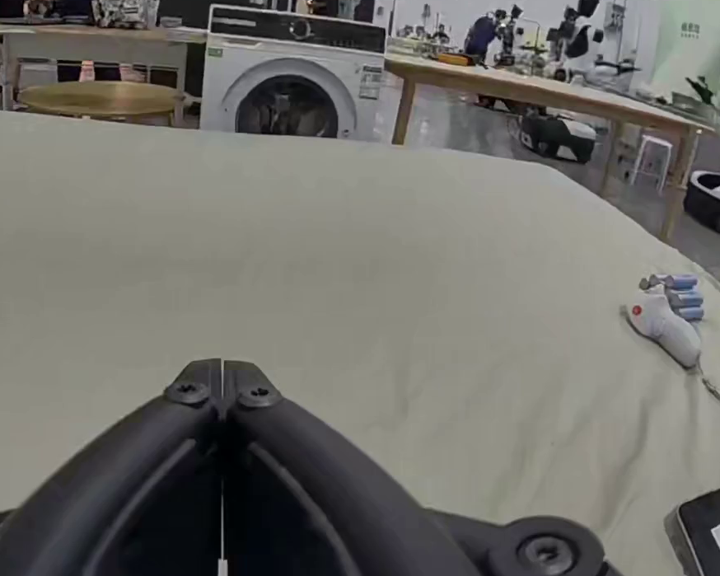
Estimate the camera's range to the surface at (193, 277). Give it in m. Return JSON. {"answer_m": 0.461}
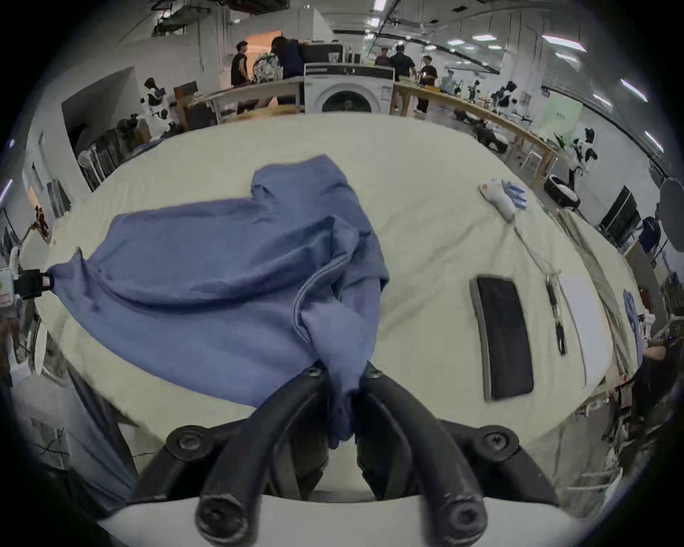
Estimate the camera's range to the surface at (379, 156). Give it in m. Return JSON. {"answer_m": 0.434}
